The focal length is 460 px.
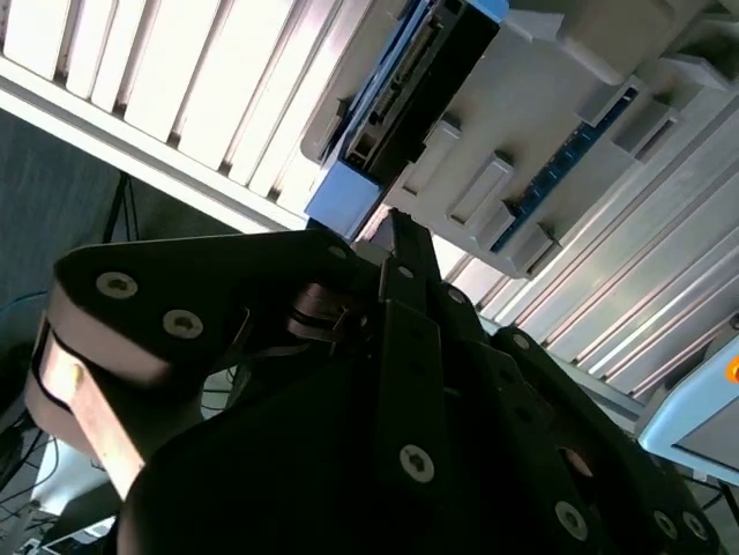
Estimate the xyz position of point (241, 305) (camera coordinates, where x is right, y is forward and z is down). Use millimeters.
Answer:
(-26, 96, 6)

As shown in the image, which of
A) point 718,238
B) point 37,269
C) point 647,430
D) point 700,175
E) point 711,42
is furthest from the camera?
point 37,269

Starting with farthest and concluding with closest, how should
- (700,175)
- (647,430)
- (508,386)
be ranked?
(647,430)
(700,175)
(508,386)

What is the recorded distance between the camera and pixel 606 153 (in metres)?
0.319

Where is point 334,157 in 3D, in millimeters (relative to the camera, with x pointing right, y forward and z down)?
(-14, 185, -47)

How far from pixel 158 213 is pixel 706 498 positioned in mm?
2090

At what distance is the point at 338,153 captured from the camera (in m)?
0.176

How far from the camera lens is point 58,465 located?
1.669 meters

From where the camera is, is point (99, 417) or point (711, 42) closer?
point (99, 417)

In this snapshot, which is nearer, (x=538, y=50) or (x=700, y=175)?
(x=538, y=50)

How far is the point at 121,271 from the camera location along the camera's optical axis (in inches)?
3.12

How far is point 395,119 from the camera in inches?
6.58

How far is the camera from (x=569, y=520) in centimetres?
6.7

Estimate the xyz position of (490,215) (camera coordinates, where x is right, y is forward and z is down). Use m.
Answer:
(0.091, 0.341, -0.044)

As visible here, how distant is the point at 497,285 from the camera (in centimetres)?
38.8

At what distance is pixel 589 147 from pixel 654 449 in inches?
12.44

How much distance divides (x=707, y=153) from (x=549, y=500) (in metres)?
0.357

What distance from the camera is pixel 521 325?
16.04 inches

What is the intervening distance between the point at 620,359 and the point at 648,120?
231mm

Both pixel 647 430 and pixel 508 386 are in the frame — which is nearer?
pixel 508 386

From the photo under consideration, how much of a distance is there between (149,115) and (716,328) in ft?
1.646

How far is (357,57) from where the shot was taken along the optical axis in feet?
0.955

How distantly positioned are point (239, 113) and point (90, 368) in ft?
0.914
